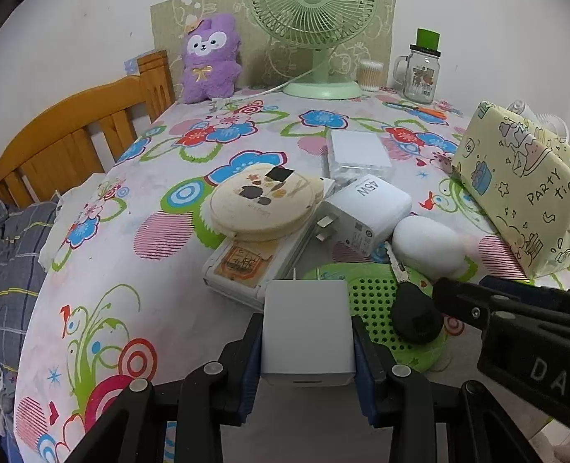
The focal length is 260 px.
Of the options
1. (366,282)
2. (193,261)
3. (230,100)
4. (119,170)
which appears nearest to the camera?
(366,282)

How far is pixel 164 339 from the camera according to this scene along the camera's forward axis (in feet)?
0.43

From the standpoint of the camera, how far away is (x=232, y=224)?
153 mm

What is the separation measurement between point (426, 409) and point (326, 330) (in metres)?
0.05

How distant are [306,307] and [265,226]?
0.06 metres

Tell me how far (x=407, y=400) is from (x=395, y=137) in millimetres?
335

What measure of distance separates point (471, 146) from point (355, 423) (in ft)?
0.86

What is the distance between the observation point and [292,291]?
0.365 ft

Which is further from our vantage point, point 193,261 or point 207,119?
point 207,119

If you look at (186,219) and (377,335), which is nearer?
(377,335)

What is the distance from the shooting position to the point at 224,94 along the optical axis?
481mm

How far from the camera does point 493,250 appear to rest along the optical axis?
164 mm

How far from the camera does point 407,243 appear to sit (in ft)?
0.49

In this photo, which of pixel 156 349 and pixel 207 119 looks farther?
pixel 207 119

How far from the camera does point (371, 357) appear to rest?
7.8cm

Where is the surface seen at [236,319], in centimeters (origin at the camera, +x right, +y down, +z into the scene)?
(-2.9, 5.1, 14.0)

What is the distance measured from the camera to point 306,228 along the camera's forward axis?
165mm

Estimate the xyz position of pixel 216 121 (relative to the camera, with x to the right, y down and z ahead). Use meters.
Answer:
(-0.113, -0.181, 0.378)

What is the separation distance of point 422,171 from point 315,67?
0.35m

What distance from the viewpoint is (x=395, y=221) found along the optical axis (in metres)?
0.16

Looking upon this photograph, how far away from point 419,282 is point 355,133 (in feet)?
0.56

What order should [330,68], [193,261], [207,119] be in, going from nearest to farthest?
[193,261] < [207,119] < [330,68]

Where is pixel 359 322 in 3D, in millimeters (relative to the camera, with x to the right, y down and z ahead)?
(32, 39, 102)
